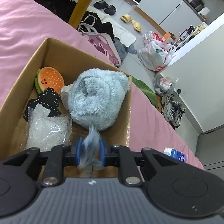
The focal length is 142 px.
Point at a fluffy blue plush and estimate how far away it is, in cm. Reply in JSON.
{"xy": [97, 98], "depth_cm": 17.3}
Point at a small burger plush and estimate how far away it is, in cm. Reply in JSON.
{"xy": [50, 80], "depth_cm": 22.1}
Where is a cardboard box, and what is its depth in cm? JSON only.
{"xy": [4, 108], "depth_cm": 12.6}
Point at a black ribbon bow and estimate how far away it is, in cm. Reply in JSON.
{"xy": [48, 102], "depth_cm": 21.2}
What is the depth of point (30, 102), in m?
0.21
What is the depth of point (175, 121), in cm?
102.4
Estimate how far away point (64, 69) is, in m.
0.23
